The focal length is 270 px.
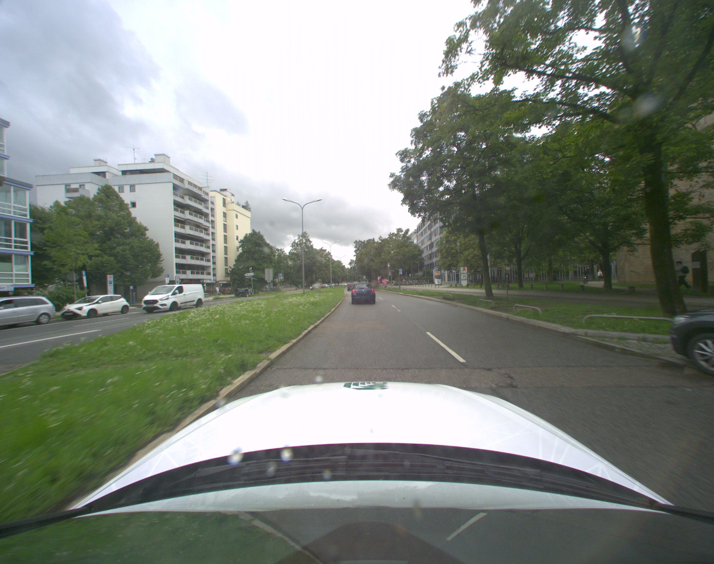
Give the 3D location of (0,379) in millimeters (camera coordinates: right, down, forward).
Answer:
(-5851, 1576, 4321)

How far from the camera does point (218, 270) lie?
211 ft

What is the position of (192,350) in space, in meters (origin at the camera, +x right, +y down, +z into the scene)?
(-3.58, 1.47, 5.66)

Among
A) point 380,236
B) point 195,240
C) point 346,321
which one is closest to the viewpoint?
point 346,321

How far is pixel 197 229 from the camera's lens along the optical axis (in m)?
53.0

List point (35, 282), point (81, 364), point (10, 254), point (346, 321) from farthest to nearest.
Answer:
point (35, 282)
point (10, 254)
point (346, 321)
point (81, 364)

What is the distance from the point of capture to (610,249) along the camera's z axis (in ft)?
56.6

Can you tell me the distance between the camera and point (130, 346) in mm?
6192

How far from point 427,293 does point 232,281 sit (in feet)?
171

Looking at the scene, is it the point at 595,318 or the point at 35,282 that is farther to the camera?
the point at 35,282

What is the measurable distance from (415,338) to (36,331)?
16930mm

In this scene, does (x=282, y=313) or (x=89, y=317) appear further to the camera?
(x=89, y=317)

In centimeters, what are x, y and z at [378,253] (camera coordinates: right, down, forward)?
(328, -520, 5239)

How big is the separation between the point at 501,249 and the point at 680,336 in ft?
71.2

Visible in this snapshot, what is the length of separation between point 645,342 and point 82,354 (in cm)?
1224

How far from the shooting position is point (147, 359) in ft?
17.6

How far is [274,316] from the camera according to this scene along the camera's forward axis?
10.1 m

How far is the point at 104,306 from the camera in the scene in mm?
18257

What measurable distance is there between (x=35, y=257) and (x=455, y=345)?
1478 inches

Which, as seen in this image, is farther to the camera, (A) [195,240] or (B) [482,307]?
(A) [195,240]

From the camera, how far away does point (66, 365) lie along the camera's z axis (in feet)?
16.7

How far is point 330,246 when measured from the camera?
191 ft

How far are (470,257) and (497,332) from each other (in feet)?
129
